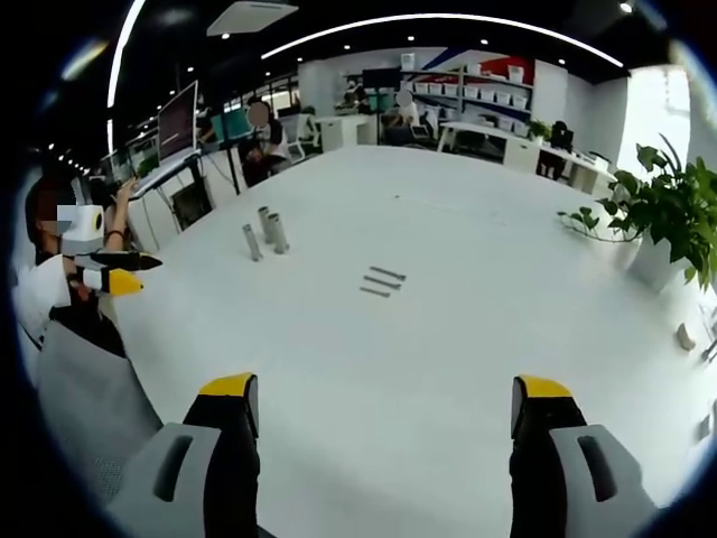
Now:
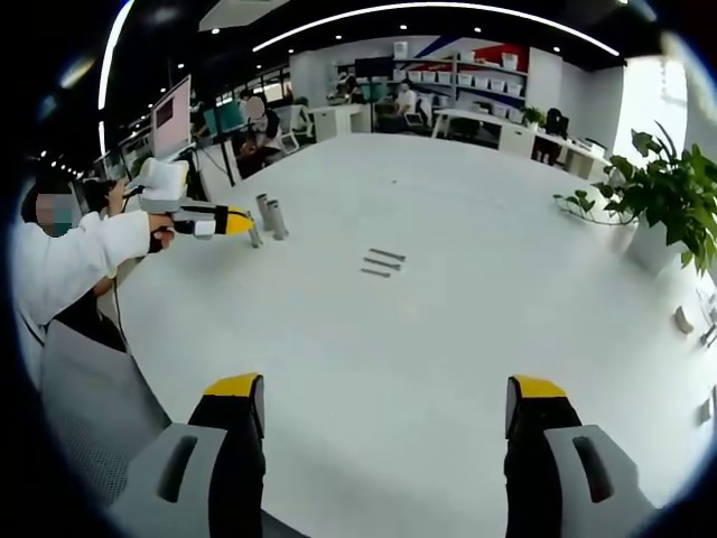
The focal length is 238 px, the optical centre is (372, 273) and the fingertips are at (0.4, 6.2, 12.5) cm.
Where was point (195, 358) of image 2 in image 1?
[192, 365]
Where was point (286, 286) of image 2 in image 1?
[285, 301]
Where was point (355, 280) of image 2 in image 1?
[355, 298]
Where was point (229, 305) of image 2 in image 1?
[228, 317]
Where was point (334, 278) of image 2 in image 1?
[333, 295]
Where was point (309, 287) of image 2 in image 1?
[308, 303]
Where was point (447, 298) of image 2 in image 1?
[447, 318]
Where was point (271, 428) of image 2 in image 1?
[267, 432]
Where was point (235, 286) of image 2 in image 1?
[235, 299]
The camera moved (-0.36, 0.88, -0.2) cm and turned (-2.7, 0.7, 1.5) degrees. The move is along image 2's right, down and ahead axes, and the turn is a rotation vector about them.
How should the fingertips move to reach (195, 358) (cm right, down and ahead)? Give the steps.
Same point in image 1: (192, 365)
Lens distortion: too large to triangulate
Depth by eye ≈ 21.1 cm
Right of the camera ≈ -21.1 cm
Down from the camera ≈ 10.0 cm
Offset = (right, down, depth) − fingertips = (-21.1, 10.0, 21.1) − (0.4, 6.2, 12.5) = (-21.5, 3.8, 8.6) cm
Is that point where the fingertips would close? no
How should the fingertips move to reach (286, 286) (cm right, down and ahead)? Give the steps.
Same point in image 1: (285, 301)
Lens distortion: small
Corrected for the turn = (285, 301) rotated by (2.7, -0.7, -1.5) degrees = (283, 292)
Disparity in y = 292 − 286 = 6 px, too small to triangulate
Depth by eye ≈ 29.3 cm
Right of the camera ≈ -11.2 cm
Down from the camera ≈ 1.6 cm
Offset = (right, down, depth) − fingertips = (-11.2, 1.6, 29.3) − (0.4, 6.2, 12.5) = (-11.6, -4.6, 16.8) cm
Is that point where the fingertips would close? no
